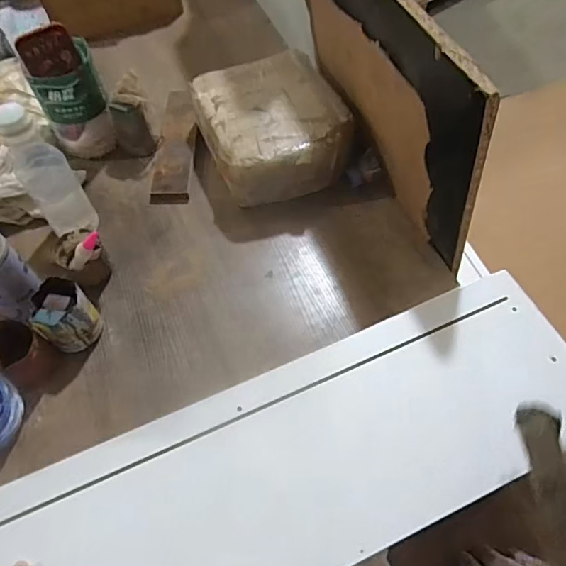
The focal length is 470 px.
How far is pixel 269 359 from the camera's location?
60.8 cm

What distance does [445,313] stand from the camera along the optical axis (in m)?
0.52

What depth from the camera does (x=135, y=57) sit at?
0.96 m

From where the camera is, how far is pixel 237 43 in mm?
992

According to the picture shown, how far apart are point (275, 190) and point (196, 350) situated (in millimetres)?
266

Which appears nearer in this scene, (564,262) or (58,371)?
(58,371)

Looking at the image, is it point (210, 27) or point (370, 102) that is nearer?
point (370, 102)

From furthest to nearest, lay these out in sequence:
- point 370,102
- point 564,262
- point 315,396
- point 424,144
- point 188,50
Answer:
point 564,262
point 188,50
point 370,102
point 424,144
point 315,396

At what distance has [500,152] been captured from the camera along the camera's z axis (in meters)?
2.00

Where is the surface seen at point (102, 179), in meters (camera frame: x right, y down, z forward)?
(-0.298, -0.172, 0.777)

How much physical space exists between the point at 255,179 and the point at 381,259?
0.22 meters

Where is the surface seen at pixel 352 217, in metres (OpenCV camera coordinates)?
(0.108, -0.101, 0.727)

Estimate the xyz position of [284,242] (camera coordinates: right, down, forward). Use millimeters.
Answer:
(3, -61, 706)

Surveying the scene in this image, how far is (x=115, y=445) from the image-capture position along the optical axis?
18.19 inches

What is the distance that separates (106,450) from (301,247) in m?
0.38

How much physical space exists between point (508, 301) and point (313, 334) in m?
0.24

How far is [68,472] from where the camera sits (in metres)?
0.45

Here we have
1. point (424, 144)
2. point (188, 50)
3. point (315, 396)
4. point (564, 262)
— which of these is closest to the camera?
point (315, 396)

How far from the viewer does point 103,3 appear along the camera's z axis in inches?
38.17

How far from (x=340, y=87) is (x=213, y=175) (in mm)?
243

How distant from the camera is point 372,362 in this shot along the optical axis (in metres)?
0.50

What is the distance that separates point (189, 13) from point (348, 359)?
0.93 m

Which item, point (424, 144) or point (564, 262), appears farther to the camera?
point (564, 262)
